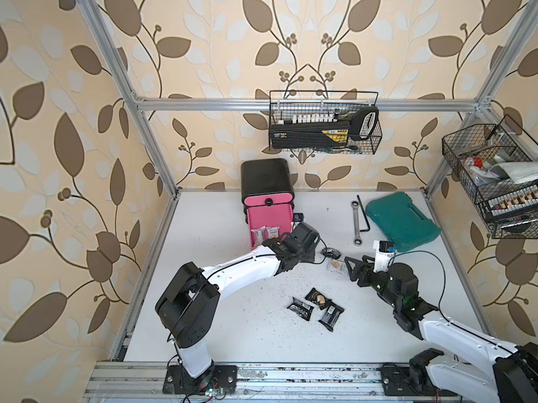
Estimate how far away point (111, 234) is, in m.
0.852
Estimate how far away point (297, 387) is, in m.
0.746
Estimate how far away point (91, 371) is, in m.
0.772
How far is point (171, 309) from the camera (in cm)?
48.5
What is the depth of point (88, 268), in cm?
75.1
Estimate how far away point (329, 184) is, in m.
1.239
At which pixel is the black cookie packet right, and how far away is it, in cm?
(329, 318), 85.6 cm
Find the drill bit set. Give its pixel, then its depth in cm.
(517, 201), 68.6 cm
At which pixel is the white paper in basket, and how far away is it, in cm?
(519, 172), 64.8 cm
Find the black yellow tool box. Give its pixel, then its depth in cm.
(338, 129), 82.3 cm
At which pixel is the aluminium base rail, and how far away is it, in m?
(317, 382), 0.764 m
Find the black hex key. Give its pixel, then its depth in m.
(358, 196), 1.200 m
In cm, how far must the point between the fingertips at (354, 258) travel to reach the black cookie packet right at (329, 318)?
20.5
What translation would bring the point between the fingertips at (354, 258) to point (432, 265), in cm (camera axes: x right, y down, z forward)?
17.3, -0.3, -14.0
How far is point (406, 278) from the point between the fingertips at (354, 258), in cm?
22.6
